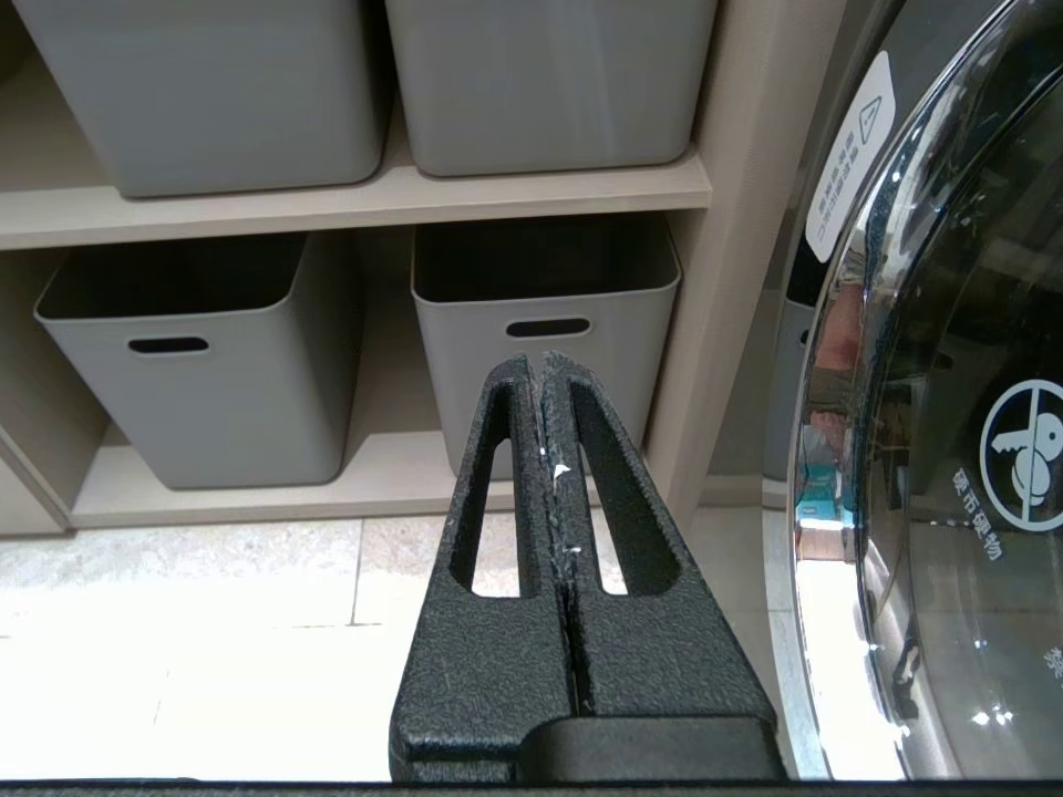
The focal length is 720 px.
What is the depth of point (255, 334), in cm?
68.3
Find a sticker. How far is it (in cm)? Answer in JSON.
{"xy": [867, 123], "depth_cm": 31.4}
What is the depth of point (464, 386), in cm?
74.1
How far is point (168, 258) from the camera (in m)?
0.89
